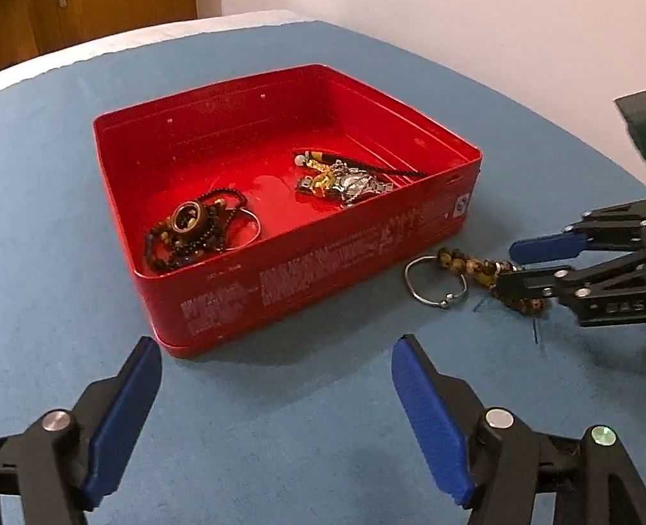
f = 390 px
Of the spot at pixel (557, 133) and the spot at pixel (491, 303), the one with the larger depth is the spot at pixel (557, 133).
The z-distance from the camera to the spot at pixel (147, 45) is 74.7 centimetres.
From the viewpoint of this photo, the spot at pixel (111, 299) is 23.3 centimetres away.
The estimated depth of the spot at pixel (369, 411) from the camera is 19.4 centimetres.
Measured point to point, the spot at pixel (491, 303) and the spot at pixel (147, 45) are 89.5 centimetres apart.
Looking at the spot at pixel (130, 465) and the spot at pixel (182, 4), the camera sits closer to the spot at pixel (130, 465).
